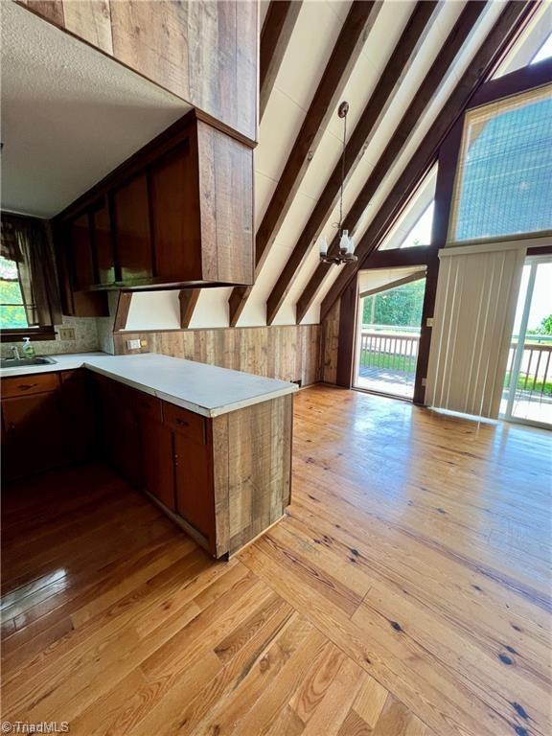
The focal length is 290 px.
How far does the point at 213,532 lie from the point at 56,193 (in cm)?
268

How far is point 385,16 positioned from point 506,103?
2.05m

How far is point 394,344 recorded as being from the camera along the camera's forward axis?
568 cm

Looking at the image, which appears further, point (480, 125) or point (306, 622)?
point (480, 125)

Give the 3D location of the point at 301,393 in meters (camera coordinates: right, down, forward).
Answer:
(0.45, 0.45, 5.10)

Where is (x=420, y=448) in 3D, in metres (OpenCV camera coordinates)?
(1.51, 0.85, 3.05)

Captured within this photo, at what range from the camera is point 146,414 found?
1.91m

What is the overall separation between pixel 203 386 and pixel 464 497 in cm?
215

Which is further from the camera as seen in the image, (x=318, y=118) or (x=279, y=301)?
(x=279, y=301)

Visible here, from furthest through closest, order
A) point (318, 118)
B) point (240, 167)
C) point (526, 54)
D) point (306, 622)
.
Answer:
point (526, 54) → point (318, 118) → point (240, 167) → point (306, 622)

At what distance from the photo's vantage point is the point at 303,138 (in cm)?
260

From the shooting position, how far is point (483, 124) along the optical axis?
11.4ft

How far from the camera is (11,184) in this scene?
205cm

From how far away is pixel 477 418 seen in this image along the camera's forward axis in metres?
3.87

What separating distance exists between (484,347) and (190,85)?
4020 millimetres

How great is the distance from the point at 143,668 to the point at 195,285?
195 centimetres

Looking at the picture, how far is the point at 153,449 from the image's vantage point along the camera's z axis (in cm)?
194

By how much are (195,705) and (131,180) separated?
259 centimetres

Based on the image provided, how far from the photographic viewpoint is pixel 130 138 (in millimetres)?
1571

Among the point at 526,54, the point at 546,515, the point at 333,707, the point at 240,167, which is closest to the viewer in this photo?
the point at 333,707

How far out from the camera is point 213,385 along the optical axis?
178cm

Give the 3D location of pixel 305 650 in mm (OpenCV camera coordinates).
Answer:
(123, 1184, 1220)

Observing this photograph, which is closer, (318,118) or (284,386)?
(284,386)
